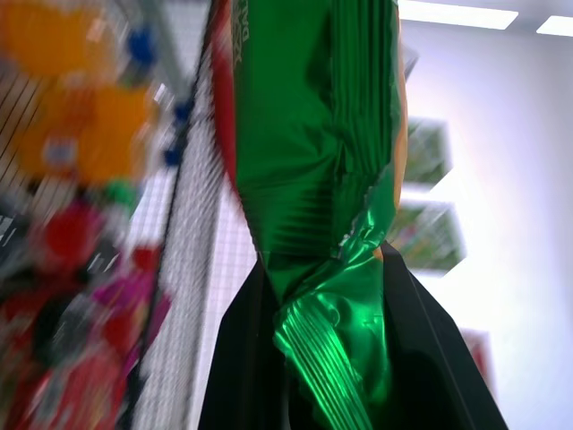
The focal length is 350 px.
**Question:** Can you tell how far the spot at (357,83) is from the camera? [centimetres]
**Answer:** Approximately 6.3 cm

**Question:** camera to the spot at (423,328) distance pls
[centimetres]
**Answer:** Approximately 6.0 cm

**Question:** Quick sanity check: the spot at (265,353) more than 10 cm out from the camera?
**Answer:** No

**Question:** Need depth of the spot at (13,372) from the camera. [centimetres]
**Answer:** Approximately 25.9 cm

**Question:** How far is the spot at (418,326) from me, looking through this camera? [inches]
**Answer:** Approximately 2.4 in

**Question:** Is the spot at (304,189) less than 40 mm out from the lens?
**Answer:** No

